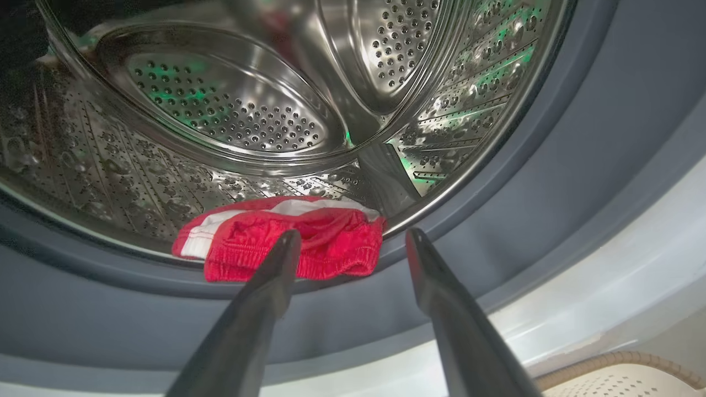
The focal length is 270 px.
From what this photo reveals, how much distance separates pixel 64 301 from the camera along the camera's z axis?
0.15 metres

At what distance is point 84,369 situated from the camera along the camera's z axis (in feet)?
0.42

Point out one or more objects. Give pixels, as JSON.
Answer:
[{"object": "grey gasket", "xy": [551, 193]}, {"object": "drum", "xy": [249, 110]}, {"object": "red garment", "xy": [331, 245]}]

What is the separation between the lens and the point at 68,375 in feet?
0.41
